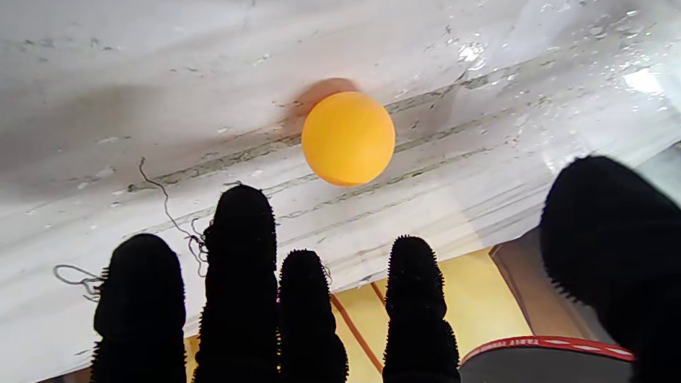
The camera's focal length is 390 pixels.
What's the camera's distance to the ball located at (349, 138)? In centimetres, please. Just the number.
15.4

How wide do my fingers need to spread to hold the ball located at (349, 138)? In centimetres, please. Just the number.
3.9

